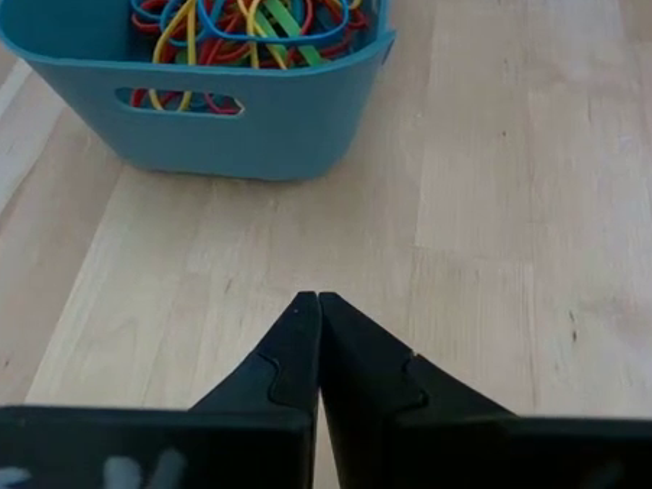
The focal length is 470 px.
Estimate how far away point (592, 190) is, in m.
0.201
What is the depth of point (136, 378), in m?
0.182
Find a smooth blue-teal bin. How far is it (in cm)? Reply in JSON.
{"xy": [61, 16], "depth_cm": 19.9}
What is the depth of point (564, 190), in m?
0.202
